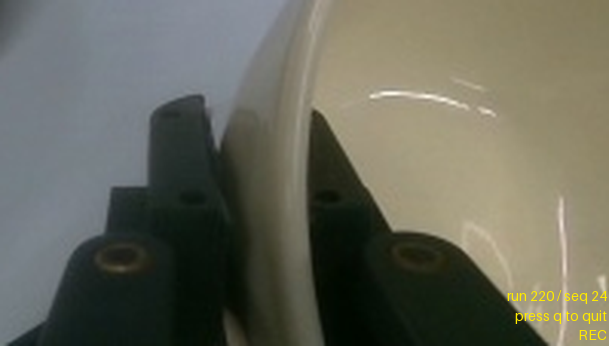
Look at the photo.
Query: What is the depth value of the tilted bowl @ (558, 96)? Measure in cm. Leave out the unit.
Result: 14.3
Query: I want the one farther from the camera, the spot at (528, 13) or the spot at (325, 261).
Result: spot at (528, 13)
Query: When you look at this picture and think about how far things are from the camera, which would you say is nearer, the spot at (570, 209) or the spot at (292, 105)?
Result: spot at (292, 105)
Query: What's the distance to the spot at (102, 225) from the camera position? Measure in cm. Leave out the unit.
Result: 16.4
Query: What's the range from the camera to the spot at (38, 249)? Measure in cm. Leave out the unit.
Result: 15.4
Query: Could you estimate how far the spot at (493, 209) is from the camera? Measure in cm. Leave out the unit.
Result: 14.8
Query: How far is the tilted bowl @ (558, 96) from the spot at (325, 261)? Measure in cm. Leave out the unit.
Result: 8.7
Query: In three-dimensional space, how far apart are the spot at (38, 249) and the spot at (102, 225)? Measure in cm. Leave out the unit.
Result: 1.7
